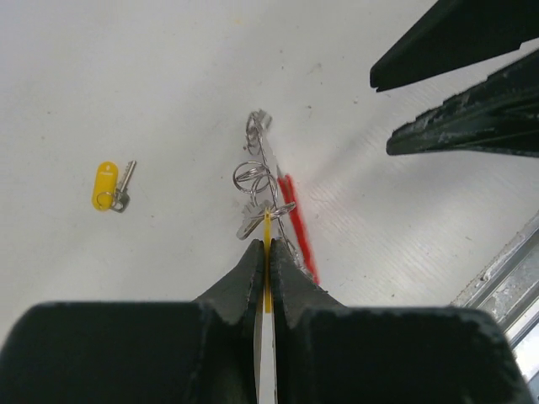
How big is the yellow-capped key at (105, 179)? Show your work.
Physical span ≈ 4.7 cm
Opposite edges: (100, 209), (109, 162)
Span in pixels = √((109 - 100)² + (209 - 162)²) = 48 px
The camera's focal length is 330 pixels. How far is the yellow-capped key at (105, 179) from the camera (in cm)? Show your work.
Distance from the camera = focal length · physical span / span in pixels = 330 · 4.7 / 48 = 32.3 cm
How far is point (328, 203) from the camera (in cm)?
30.3
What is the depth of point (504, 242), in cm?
28.6
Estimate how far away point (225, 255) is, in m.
0.309
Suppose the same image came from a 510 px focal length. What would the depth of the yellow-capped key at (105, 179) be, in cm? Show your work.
Distance from the camera = focal length · physical span / span in pixels = 510 · 4.7 / 48 = 49.9 cm
